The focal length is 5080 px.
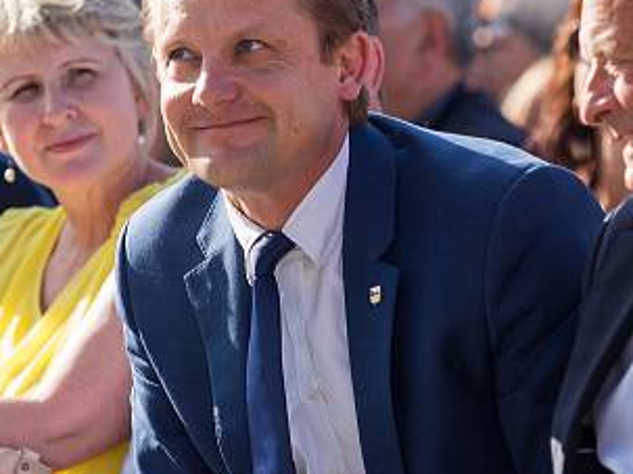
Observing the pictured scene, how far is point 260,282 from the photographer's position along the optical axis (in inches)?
335

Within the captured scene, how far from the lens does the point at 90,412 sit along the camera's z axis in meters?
9.42

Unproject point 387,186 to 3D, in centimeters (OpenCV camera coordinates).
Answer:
(12, -8, 855)

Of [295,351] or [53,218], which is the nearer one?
[295,351]

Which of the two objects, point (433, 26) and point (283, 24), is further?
point (433, 26)

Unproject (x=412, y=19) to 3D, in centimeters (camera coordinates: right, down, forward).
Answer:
(22, -49, 1147)

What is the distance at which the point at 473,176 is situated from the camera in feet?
28.0

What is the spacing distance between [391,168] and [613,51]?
794 millimetres

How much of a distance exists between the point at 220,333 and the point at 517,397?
576 millimetres

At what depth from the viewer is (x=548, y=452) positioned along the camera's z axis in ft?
27.4

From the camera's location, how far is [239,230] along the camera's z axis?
8.66 metres

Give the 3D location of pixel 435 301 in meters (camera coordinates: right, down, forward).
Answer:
(0.20, 0.11, 8.35)

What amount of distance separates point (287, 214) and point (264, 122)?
0.22m

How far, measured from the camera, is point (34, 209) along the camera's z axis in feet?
34.0

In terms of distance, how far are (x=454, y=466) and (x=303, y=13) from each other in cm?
79

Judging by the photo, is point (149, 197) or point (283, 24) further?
point (149, 197)

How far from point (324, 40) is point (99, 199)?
4.86 feet

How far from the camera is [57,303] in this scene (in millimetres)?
9811

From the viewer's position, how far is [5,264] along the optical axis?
10.1m

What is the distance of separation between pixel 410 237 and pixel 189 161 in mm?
395

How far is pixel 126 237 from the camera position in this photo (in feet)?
29.7
